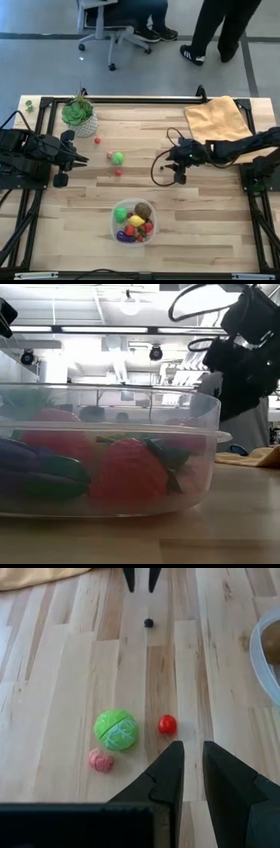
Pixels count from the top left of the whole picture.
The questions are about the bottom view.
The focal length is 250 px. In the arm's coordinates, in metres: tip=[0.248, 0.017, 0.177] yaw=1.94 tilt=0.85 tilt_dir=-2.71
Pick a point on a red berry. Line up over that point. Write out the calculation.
Red berry: pixel (166, 724)
Where the gripper would land: (198, 810)
Gap right in the picture ~ -0.032 m
Gap up in the picture ~ 0.094 m
Picture right, in the arm's axes = (cos(yaw), sin(yaw)) = (cos(1.94), sin(1.94)) = (-0.361, 0.933)
Picture up, in the arm's axes = (-sin(yaw), cos(yaw)) = (-0.933, -0.361)
Move = gap right * picture right + gap up * picture up = -0.032 * (-0.361, 0.933) + 0.094 * (-0.933, -0.361) = (-0.076, -0.064) m
Goal = tip + move = (0.248, 0.017) + (-0.076, -0.064) = (0.172, -0.047) m
Distance to move = sqrt((-0.076)**2 + (-0.064)**2) = 0.099 m
Lined up to begin with (within 0.02 m)? 0.099 >= 0.02, so no
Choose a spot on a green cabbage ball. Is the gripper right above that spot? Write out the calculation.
Green cabbage ball: pixel (116, 730)
Where the gripper would land: (198, 810)
Gap right in the picture ~ -0.086 m
Gap up in the picture ~ 0.079 m
Picture right, in the arm's axes = (cos(yaw), sin(yaw)) = (cos(1.94), sin(1.94)) = (-0.361, 0.933)
Picture up, in the arm's axes = (-sin(yaw), cos(yaw)) = (-0.933, -0.361)
Move = gap right * picture right + gap up * picture up = -0.086 * (-0.361, 0.933) + 0.079 * (-0.933, -0.361) = (-0.043, -0.109) m
Goal = tip + move = (0.248, 0.017) + (-0.043, -0.109) = (0.205, -0.092) m
Distance to move = sqrt((-0.043)**2 + (-0.109)**2) = 0.117 m
Lined up (within 0.02 m)? 0.117 >= 0.02, so no
